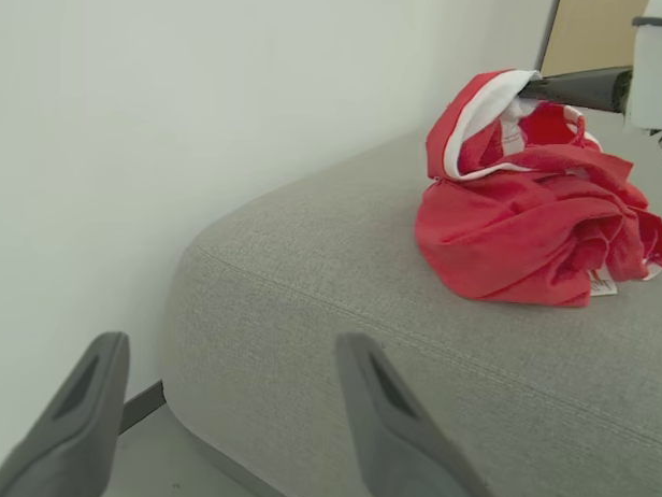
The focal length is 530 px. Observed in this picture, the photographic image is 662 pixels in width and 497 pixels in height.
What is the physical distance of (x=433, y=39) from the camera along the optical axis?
108.3 centimetres

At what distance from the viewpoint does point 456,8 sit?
3.706 feet

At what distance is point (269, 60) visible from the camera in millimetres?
694

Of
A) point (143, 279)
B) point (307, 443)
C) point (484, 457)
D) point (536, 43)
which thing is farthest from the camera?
point (536, 43)

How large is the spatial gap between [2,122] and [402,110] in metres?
0.797

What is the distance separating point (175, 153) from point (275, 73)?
19.2cm

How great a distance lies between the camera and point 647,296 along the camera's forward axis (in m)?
0.431

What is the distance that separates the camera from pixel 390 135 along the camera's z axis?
1.076 m

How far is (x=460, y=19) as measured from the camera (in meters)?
1.168

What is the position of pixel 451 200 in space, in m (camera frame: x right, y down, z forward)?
(0.092, -0.036, 0.427)

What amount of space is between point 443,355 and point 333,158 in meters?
0.575

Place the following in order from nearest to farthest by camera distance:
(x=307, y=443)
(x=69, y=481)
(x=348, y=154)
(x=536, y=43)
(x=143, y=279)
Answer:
(x=69, y=481) → (x=307, y=443) → (x=143, y=279) → (x=348, y=154) → (x=536, y=43)

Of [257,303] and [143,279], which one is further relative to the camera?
[143,279]

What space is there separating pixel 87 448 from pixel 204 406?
0.479 meters

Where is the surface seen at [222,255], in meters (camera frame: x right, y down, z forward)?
(-0.101, 0.007, 0.497)

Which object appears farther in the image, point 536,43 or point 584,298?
point 536,43

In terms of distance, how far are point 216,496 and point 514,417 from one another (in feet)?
1.333

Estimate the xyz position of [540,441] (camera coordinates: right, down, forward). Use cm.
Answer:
(13.5, 12.6, 35.8)

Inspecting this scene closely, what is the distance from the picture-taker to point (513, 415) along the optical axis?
0.367m

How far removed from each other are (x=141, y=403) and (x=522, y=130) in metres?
0.581

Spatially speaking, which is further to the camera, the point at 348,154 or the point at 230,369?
the point at 348,154

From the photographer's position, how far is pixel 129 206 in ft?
1.875

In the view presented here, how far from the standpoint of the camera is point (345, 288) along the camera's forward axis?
1.449ft
